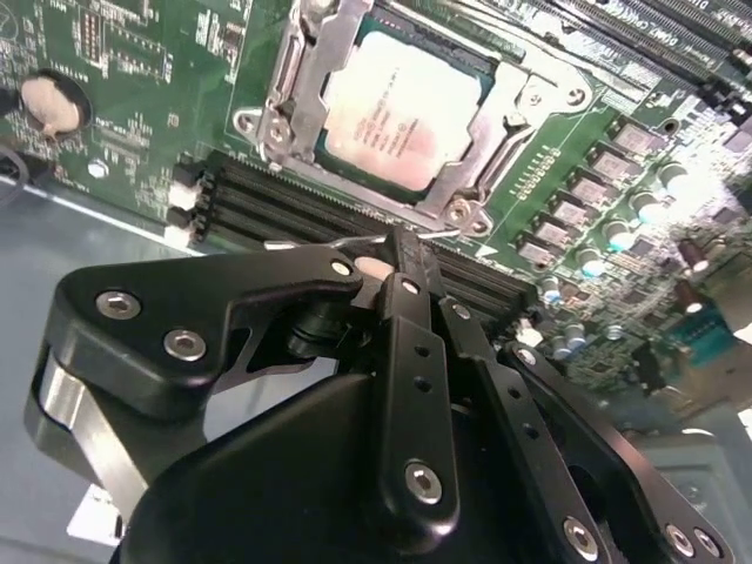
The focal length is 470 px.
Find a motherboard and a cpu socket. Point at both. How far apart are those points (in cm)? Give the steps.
Motherboard: at (568, 138), depth ~ 15.5 cm
Cpu socket: at (390, 111), depth ~ 14.8 cm
Offset across the image ~ 6.0 cm
Depth offset = 15.5 - 14.8 = 0.7 cm
Straight-line distance = sqrt(offset across the image**2 + depth offset**2) = sqrt(6.0**2 + 0.7**2) = 6.0 cm
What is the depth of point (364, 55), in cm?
13.9
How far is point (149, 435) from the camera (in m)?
0.066
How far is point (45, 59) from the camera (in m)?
0.160
